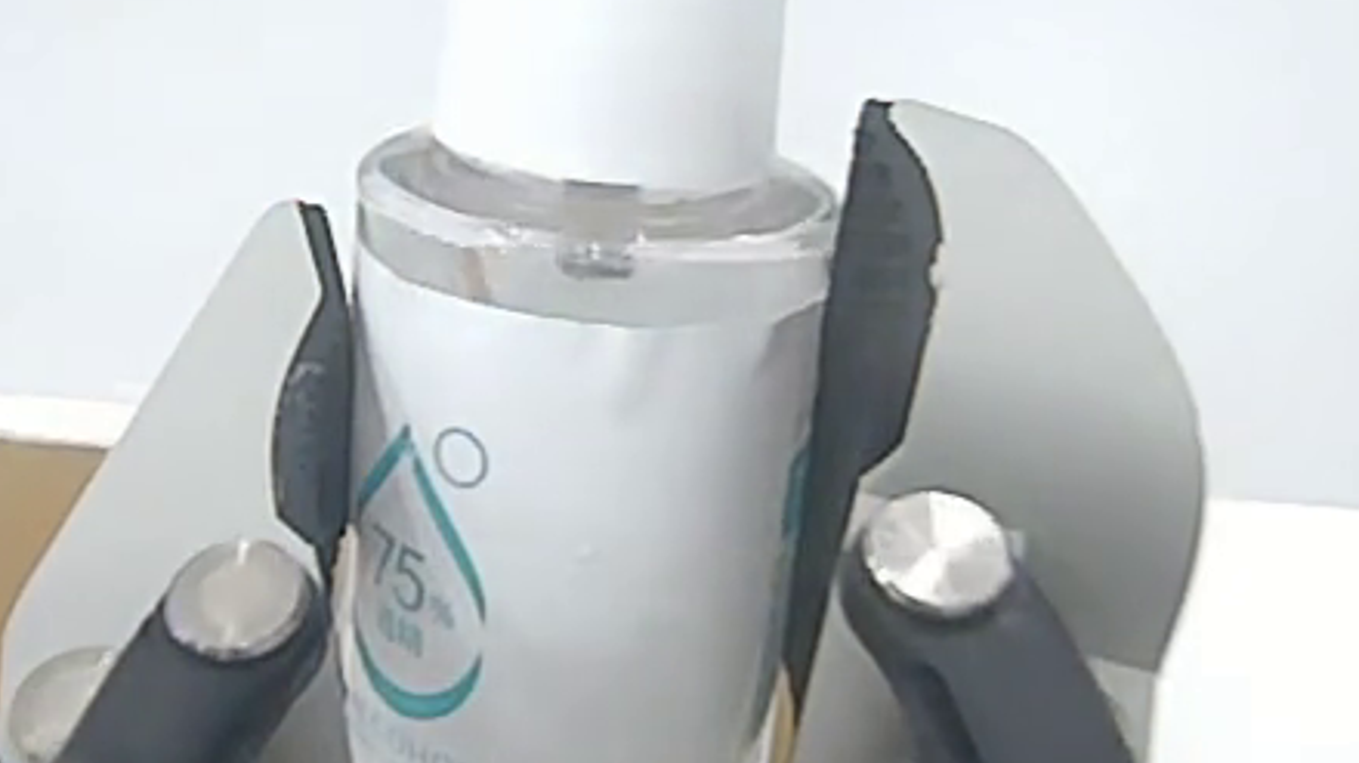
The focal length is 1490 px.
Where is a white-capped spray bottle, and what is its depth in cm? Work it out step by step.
Pixel: (597, 257)
Edge pixels: (359, 342), (812, 361)
Apparent span = sqrt((812 - 359)**2 + (361 - 342)**2) = 453 px
Physical span ~ 3.5 cm
Distance = focal length * physical span / apparent span = 1490 * 3.5 / 453 = 11.5 cm
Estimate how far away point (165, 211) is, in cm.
209.0
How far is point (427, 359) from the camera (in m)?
0.112
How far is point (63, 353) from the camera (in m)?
1.909
